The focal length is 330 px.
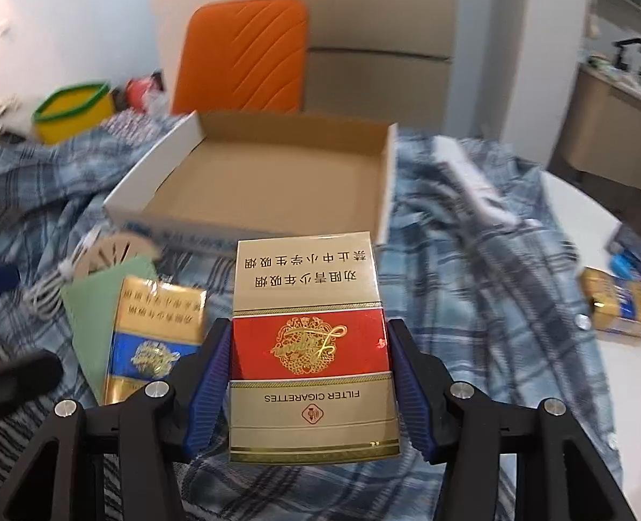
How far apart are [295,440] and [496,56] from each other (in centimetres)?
143.7

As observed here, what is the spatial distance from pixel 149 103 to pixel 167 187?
2389 millimetres

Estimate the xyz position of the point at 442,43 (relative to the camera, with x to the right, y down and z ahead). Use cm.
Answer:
(37.0, -63.6, 77.4)

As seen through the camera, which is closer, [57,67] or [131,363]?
[131,363]

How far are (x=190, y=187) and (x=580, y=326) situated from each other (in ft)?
1.229

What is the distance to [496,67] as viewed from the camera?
100.5 cm

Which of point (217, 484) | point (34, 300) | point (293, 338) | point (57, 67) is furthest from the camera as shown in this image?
point (57, 67)

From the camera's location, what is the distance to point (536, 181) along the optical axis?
0.959ft

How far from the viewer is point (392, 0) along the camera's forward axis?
70.9 cm

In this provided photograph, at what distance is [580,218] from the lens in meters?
0.292

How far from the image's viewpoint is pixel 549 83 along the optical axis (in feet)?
2.630

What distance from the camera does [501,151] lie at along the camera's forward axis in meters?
0.341

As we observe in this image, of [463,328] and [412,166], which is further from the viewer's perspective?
[412,166]

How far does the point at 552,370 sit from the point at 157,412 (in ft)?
0.675

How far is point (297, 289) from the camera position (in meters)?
0.118

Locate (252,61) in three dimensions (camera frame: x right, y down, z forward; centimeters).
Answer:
(-13.2, -39.0, 55.3)

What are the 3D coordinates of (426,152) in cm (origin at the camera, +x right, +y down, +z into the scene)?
(12.9, -12.8, 36.8)

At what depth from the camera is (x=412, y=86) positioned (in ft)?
2.957

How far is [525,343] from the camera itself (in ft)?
0.579

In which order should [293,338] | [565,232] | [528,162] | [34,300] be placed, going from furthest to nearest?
[528,162] → [565,232] → [34,300] → [293,338]

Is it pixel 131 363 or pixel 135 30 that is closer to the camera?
pixel 131 363

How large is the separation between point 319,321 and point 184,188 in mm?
265

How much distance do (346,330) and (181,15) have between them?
1.830m
